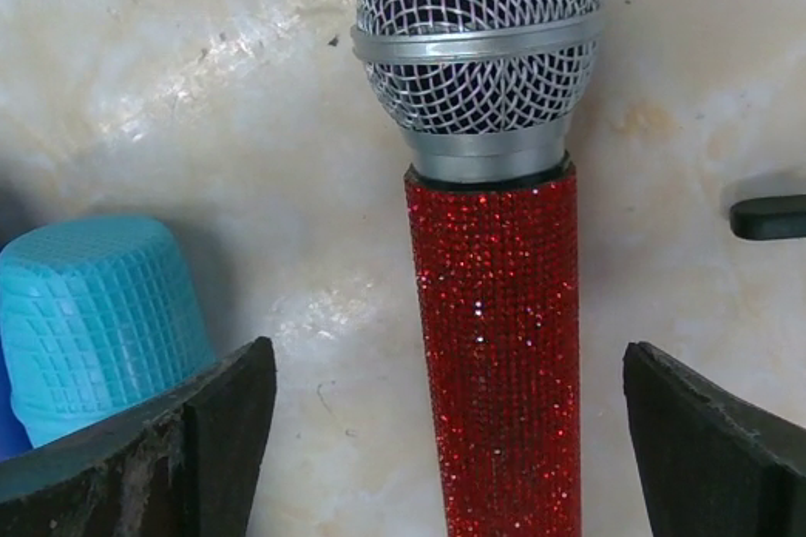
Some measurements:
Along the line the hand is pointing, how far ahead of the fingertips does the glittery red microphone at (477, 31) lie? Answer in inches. about 1.1in
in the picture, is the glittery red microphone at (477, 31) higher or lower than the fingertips higher
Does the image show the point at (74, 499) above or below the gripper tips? below
